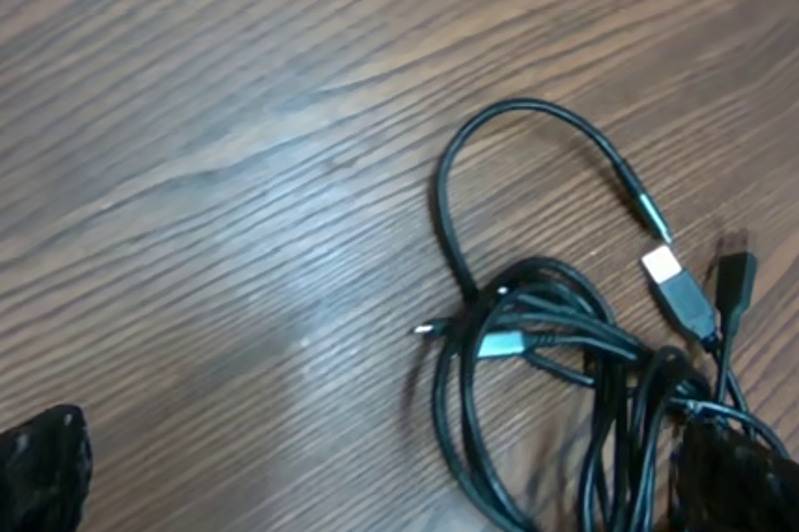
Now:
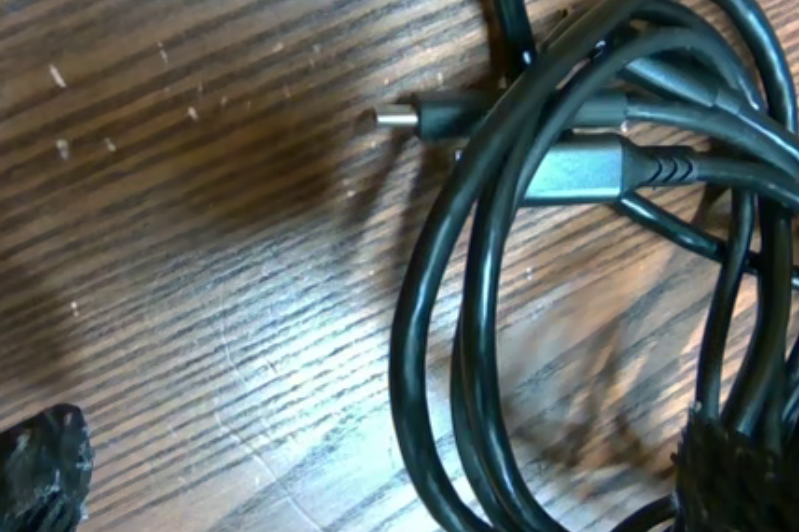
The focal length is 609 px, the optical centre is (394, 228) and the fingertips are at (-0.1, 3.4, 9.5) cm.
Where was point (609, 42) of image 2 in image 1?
[507, 288]
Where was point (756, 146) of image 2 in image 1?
[584, 326]
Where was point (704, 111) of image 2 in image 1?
[556, 313]
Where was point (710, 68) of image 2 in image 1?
[557, 296]
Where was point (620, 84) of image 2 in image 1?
[515, 305]
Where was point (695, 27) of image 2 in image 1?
[547, 280]
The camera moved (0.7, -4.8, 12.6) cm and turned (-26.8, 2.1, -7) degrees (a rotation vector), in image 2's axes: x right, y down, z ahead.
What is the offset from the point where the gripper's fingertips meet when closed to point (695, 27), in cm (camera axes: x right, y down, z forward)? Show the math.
In image 1: (547, 280)
Lens distortion: small
Corrected for the turn = (547, 280) rotated by (26.8, -2.1, 7) degrees = (543, 3)
Parallax in x = 543 − 695 = -152 px
Pixels from centre = 543 − 394 = 149 px
Depth = (focal length × move right − pixels from centre × move ahead) / parallax = (609 × 0.7 − 149 × 12.6) / (-152) = (426.3 − 1877.4) / (-152) = -1451.1 / (-152) = 9.5 cm
Right of the camera = (x − centre x) × depth / focal length = (695 − 394) × 9.5 / 609 = 4.7 cm
Down from the camera = (y − centre y) × depth / focal length = (27 − 228) × 9.5 / 609 = -3.1 cm
Offset = (right, down, depth) − fingertips = (4.7, -3.1, 9.5) − (-0.1, 3.4, 9.5) = (4.8, -6.5, 0.0) cm
Between the fingers? no
